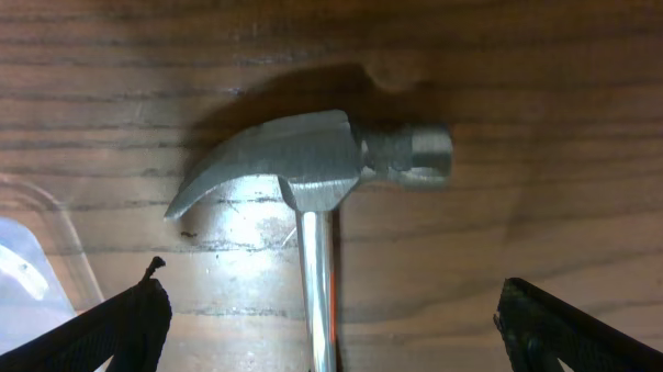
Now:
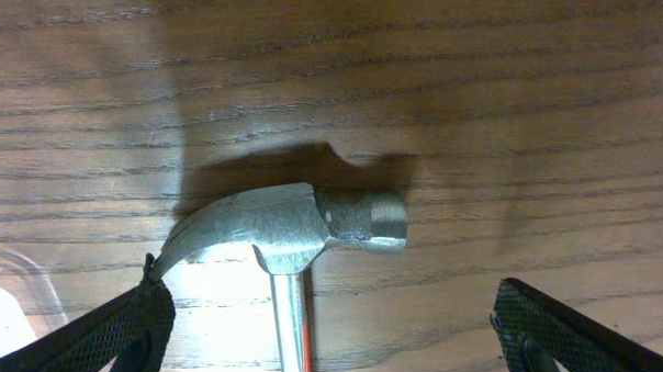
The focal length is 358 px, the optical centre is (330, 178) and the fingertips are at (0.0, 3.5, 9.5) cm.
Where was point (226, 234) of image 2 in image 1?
[252, 165]
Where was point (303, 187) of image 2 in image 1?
[336, 114]
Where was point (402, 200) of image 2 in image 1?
[446, 129]
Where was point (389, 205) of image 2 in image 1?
[431, 134]
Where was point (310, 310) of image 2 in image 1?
[338, 257]
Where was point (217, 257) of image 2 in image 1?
[241, 190]
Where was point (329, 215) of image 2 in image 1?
[365, 145]
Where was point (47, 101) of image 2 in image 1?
[66, 5]
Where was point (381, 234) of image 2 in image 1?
[422, 164]
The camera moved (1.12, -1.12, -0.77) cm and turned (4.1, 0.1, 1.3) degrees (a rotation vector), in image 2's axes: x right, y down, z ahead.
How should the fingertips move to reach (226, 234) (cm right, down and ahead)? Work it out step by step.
Match in image 1: (252, 165)
Lens distortion: small
Corrected for the turn = (252, 165) rotated by (-4.1, -0.1, -1.3) degrees = (251, 192)
Disparity in y = 192 - 234 = -42 px
Pixels from centre = 192 - 178 = 14 px
Depth = (focal length × move down - pixels from centre × move ahead) / disparity = (358 × (-1.12) - 14 × (-0.77)) / (-42) = (-400.96 - (-10.78)) / (-42) = -390.18 / (-42) = 9.3 cm
Right of the camera = (x - centre x) × depth / focal length = (226 - 330) × 9.3 / 358 = -2.7 cm
Down from the camera = (y - centre y) × depth / focal length = (234 - 178) × 9.3 / 358 = 1.5 cm
From the fingertips = (right, down, depth) - fingertips = (-2.7, 1.5, 9.3) - (0.0, 3.5, 9.5) = (-2.7, -2.0, -0.2) cm
Between the fingers? no
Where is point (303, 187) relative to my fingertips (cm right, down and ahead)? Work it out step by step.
Match in image 1: (336, 114)
Lens distortion: small
Corrected for the turn = (336, 114) rotated by (-4.1, -0.1, -1.3) degrees = (334, 140)
Disparity in y = 140 - 187 = -47 px
Pixels from centre = 140 - 178 = -38 px
Depth = (focal length × move down - pixels from centre × move ahead) / disparity = (358 × (-1.12) - (-38) × (-0.77)) / (-47) = (-400.96 - 29.26) / (-47) = -430.22 / (-47) = 9.2 cm
Right of the camera = (x - centre x) × depth / focal length = (303 - 330) × 9.2 / 358 = -0.7 cm
Down from the camera = (y - centre y) × depth / focal length = (187 - 178) × 9.2 / 358 = 0.2 cm
From the fingertips = (right, down, depth) - fingertips = (-0.7, 0.2, 9.2) - (0.0, 3.5, 9.5) = (-0.7, -3.3, -0.3) cm
Between the fingers? no
